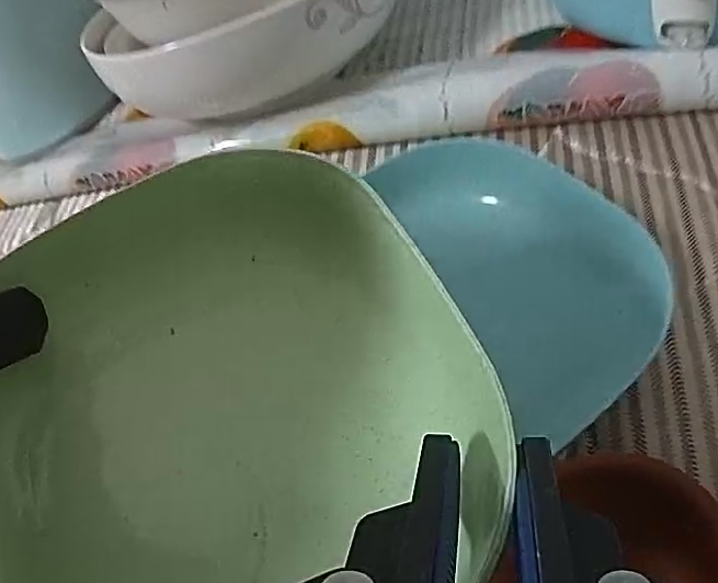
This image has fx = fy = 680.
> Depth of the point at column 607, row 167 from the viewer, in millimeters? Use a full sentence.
Measured from the camera, the point at column 607, row 167 is 281 millimeters away.
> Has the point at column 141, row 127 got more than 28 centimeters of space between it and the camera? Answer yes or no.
Yes.
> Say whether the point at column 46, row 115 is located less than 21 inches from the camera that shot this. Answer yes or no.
Yes.
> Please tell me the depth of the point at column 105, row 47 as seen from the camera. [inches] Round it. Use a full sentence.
The point at column 105, row 47 lies at roughly 14 inches from the camera.
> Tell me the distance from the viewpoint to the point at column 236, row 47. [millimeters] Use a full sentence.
In camera coordinates, the point at column 236, row 47 has a depth of 298 millimeters.
